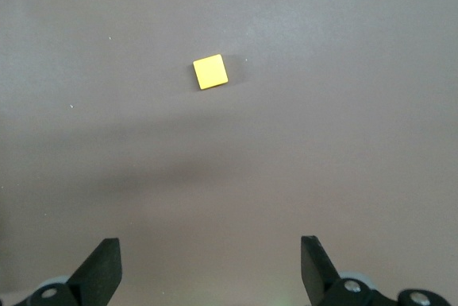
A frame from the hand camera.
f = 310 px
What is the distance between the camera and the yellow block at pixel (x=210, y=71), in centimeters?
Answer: 54.6 centimeters
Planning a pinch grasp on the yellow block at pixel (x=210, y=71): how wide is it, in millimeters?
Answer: 50 millimeters
